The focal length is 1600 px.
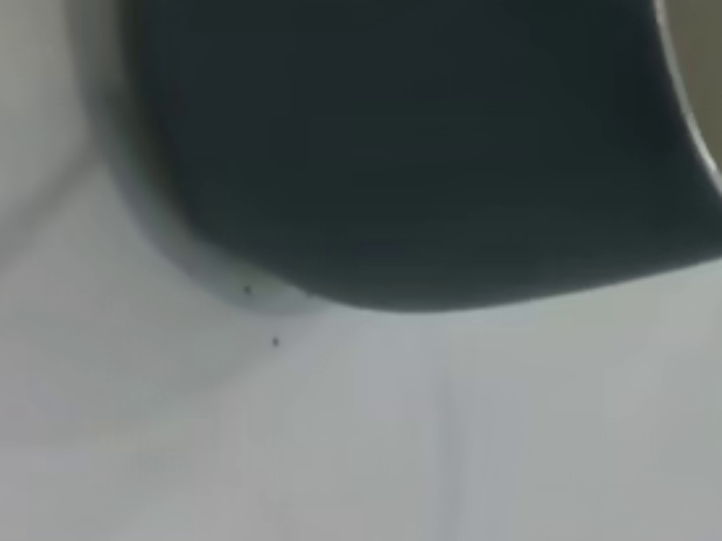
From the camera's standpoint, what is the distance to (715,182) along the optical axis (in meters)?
0.20

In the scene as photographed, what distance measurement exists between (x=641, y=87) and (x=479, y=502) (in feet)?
0.48

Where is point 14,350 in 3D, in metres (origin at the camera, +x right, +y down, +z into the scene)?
(-0.047, 0.011, 0.230)

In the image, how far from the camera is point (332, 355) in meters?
0.29

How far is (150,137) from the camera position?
0.819 ft

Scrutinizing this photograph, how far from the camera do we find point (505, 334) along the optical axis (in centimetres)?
33.6

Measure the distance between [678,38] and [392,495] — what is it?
10.6 cm

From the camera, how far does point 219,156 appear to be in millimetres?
238

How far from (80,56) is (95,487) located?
63 mm

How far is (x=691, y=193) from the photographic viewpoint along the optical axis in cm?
20.5

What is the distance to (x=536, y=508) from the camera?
34.3cm

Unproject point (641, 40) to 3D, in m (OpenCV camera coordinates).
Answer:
(0.034, -0.028, 0.195)

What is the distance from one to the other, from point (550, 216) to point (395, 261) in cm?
2.9

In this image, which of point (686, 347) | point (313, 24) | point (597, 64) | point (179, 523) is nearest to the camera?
point (597, 64)

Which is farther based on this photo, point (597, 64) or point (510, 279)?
point (510, 279)

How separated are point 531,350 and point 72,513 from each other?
133mm

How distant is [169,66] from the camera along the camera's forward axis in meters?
0.24

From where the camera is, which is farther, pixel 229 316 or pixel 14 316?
pixel 229 316

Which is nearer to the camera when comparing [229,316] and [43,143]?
[43,143]

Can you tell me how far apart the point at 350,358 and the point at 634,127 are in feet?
0.34

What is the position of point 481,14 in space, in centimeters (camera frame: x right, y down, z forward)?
(1.5, -3.3, 20.4)

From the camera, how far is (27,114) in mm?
234

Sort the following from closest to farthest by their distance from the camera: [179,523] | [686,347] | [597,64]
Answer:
[597,64] < [179,523] < [686,347]
